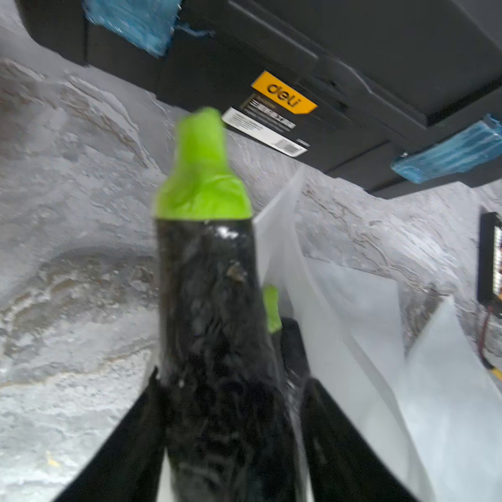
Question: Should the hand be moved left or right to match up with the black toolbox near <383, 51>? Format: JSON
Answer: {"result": "right"}

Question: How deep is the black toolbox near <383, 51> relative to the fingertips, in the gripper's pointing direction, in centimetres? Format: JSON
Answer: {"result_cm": 13.3}

